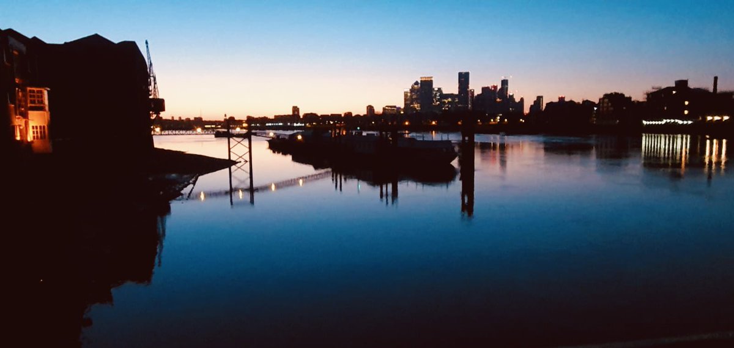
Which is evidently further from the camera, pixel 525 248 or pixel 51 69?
pixel 51 69

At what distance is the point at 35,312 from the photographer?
39.5 ft

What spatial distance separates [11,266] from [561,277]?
18.5 m

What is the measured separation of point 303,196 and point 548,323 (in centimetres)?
2797

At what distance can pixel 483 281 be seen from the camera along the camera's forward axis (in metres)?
16.3

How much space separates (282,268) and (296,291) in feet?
9.70

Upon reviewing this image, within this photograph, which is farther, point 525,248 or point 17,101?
point 17,101

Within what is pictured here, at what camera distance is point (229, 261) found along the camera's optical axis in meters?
19.4

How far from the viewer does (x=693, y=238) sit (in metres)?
21.7

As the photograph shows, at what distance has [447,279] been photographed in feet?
54.0

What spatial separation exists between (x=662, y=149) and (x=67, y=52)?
296 feet

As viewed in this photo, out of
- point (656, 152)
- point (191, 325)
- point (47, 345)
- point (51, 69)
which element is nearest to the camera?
point (47, 345)

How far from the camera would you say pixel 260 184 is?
46.7 meters

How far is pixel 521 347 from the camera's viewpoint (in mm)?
11188

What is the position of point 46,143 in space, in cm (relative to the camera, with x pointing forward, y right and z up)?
(3312, -2375, 226)

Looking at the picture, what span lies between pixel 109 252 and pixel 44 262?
138 inches

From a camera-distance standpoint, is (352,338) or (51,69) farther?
(51,69)

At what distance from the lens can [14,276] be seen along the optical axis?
538 inches

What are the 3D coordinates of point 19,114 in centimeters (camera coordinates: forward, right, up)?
(3114, -2415, 413)

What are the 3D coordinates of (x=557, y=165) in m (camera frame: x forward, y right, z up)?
(59.03, 25.13, 1.13)

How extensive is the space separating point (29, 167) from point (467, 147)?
30.9m

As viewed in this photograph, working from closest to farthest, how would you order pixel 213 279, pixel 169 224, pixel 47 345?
pixel 47 345, pixel 213 279, pixel 169 224

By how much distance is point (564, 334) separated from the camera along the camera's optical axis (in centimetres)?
1188
